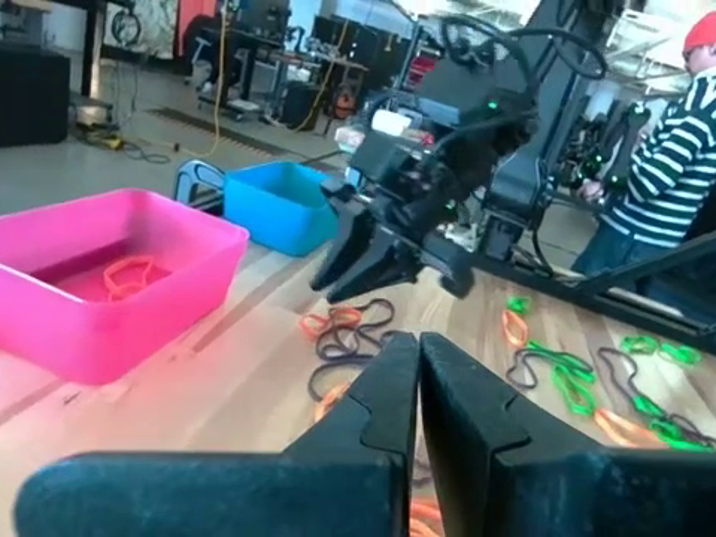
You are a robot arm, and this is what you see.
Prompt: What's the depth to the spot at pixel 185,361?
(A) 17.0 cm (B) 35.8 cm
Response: B

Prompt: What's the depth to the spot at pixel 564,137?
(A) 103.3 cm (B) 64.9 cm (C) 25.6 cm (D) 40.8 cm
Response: B

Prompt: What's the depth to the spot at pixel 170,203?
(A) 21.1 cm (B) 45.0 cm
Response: B

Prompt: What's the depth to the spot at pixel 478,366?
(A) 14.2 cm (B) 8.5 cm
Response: B

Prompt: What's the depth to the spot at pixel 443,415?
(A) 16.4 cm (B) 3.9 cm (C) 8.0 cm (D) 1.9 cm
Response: C

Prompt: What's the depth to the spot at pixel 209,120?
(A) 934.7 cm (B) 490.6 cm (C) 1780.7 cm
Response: B

